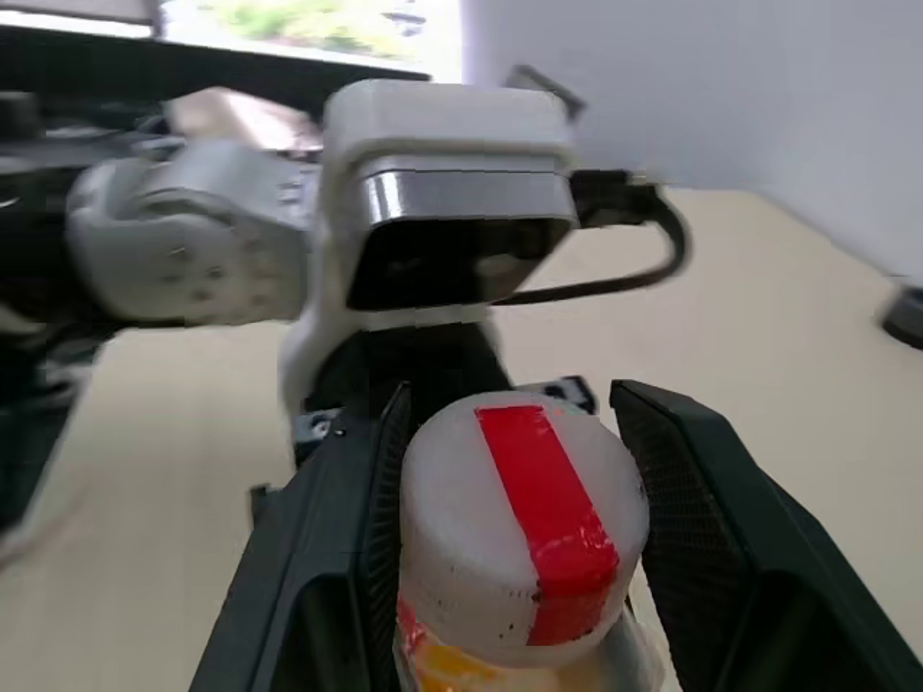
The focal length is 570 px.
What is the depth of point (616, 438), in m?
0.09
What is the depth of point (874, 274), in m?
0.59
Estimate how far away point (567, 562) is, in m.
0.07
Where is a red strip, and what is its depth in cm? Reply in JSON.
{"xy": [574, 555], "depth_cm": 7.5}
